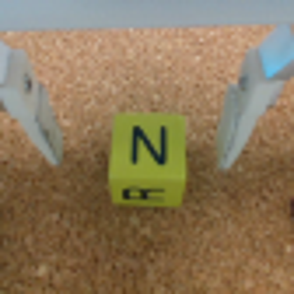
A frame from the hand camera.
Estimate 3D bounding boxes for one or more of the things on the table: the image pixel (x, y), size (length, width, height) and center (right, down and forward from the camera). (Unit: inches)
1. green letter cube: [148, 148], [1.4, 1.4, 1.4], [0.0, 0.3, 7.2] in

